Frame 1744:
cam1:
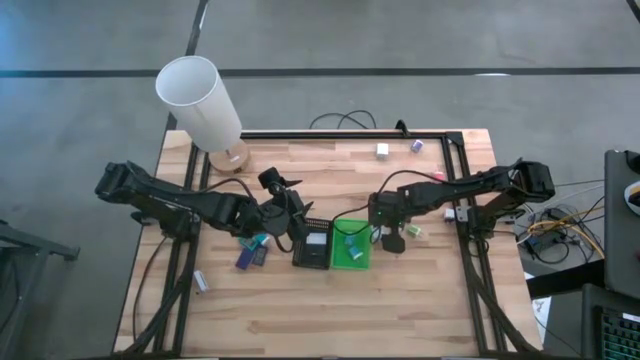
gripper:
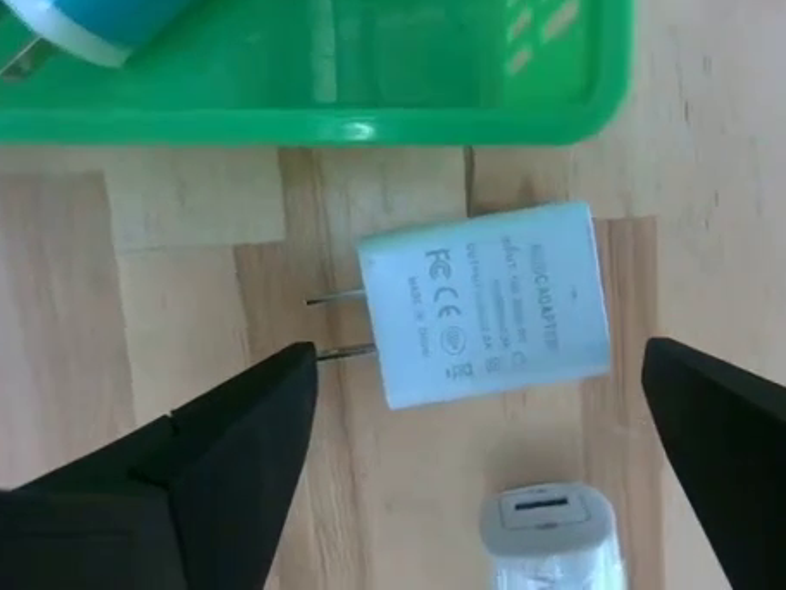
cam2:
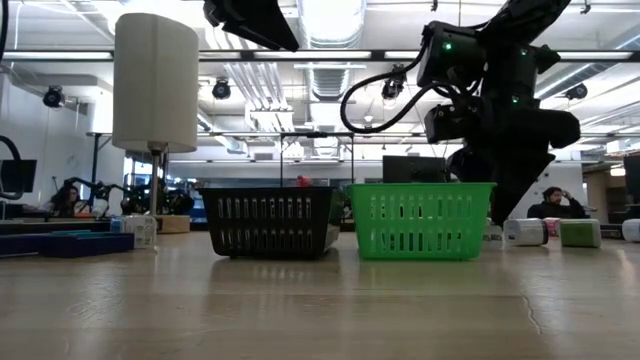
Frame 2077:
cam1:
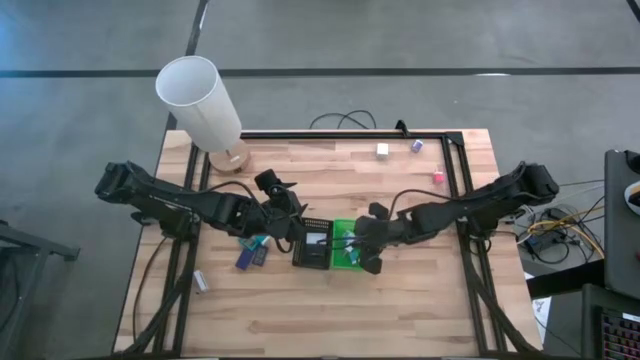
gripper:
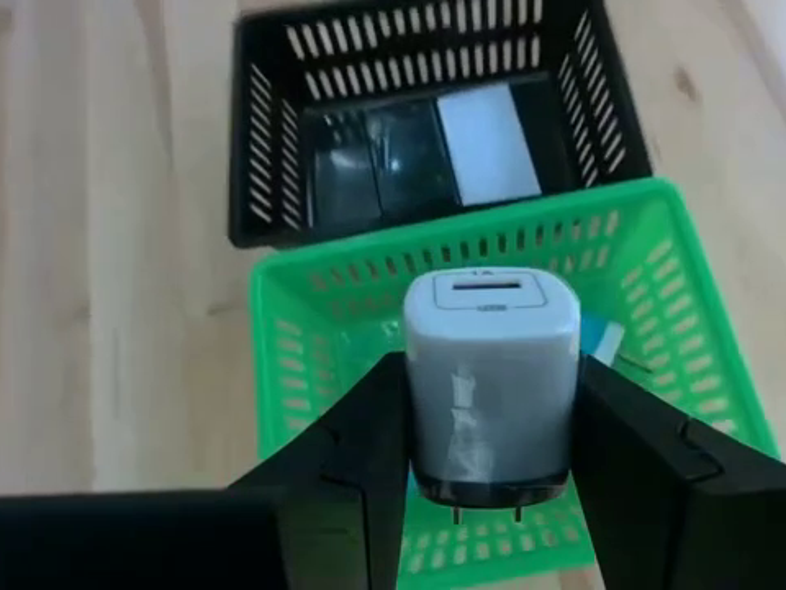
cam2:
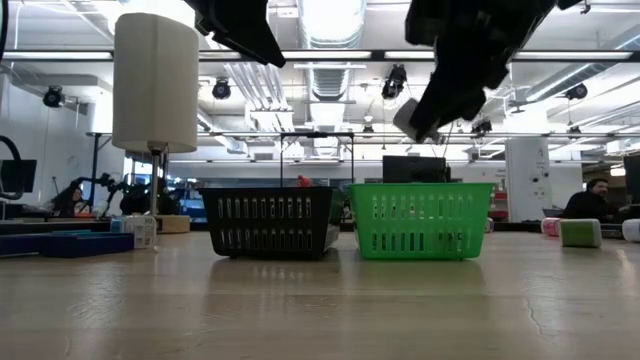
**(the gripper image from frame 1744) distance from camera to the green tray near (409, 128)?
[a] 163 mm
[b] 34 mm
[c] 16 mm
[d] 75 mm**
[d]

